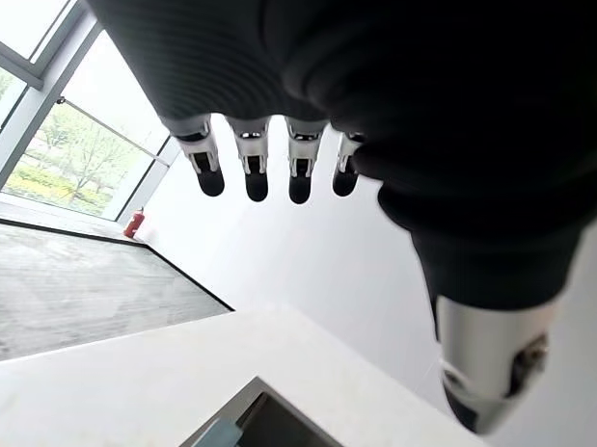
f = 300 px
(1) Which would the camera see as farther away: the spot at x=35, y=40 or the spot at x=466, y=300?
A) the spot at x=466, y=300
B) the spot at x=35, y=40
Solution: B)
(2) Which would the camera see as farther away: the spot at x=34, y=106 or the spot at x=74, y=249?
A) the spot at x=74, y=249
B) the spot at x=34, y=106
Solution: B)
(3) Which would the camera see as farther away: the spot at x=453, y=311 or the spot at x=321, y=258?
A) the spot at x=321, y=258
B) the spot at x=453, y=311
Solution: A)
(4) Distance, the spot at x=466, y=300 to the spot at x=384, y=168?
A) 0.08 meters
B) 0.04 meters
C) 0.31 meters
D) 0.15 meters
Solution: B)
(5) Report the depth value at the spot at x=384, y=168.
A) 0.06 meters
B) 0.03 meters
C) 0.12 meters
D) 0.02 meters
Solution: A)
